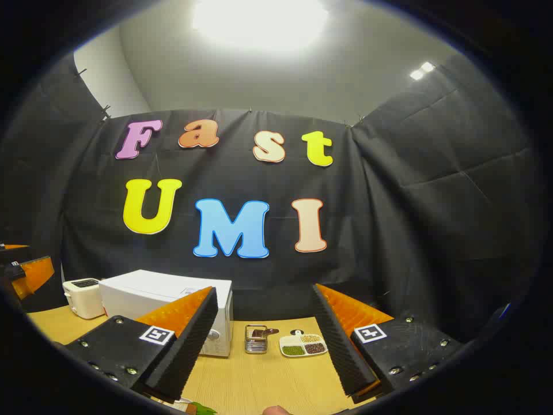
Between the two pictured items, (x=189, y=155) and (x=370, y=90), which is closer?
(x=189, y=155)

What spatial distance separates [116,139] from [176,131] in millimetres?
423

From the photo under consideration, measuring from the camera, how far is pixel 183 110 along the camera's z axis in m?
0.937

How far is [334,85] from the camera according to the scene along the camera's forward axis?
170.6cm

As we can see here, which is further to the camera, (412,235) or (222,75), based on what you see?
(222,75)

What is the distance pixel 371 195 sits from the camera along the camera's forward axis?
36.91 inches

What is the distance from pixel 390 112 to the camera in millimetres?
783

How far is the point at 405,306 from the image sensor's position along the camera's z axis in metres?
0.587

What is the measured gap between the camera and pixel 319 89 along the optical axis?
5.938 feet

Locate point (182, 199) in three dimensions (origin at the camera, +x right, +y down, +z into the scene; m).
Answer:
(-0.447, -0.044, 0.801)

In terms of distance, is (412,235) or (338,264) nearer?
(412,235)

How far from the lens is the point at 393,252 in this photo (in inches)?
29.68

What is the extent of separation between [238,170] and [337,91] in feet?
6.423

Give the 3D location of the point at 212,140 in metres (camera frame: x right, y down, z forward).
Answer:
(-0.349, -0.421, 0.921)

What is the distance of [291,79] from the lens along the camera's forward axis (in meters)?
1.696

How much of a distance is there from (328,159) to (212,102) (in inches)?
77.67

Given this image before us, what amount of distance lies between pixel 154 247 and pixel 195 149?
1.996ft

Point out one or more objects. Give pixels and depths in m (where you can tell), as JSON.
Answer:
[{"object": "wooden table", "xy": [262, 380]}, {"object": "microwave", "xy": [155, 297]}, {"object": "white toaster", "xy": [83, 297]}, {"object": "small metal holder", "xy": [255, 338], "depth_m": 0.453}]
